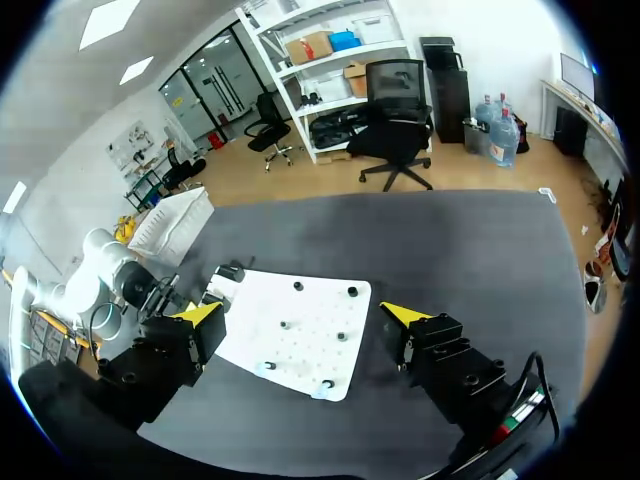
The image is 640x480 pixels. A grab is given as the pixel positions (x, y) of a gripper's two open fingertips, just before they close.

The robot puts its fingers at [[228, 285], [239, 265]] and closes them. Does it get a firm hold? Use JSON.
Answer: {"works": true}

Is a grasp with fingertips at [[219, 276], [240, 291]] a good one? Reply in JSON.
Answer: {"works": false, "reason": "slips"}

